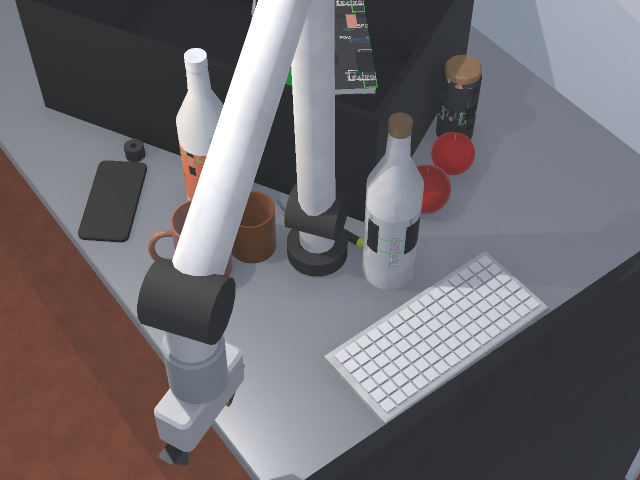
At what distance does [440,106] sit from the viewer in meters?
1.611

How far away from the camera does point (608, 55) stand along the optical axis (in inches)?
66.07

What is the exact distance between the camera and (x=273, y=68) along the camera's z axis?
39.60 inches

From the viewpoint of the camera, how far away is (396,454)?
47.39 inches

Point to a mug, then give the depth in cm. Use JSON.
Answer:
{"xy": [257, 237], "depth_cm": 145.6}

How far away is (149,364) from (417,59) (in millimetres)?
1270

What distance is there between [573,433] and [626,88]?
0.574m

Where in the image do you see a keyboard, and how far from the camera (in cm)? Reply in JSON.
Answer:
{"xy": [435, 336], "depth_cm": 139.9}

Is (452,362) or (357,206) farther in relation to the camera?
(357,206)

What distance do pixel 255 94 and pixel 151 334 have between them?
533mm

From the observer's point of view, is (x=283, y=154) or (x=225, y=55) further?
(x=225, y=55)

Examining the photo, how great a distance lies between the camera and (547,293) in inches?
57.72

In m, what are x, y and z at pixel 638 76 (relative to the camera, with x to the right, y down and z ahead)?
(0.515, -0.264, 1.644)

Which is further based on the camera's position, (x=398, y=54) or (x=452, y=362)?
(x=398, y=54)

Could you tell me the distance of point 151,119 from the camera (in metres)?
1.604

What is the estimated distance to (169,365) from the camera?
1.037 metres

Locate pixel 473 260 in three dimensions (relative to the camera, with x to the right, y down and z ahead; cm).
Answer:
(22.4, 3.0, 148.6)

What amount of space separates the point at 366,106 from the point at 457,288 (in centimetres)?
40.7

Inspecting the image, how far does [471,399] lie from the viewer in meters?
1.242
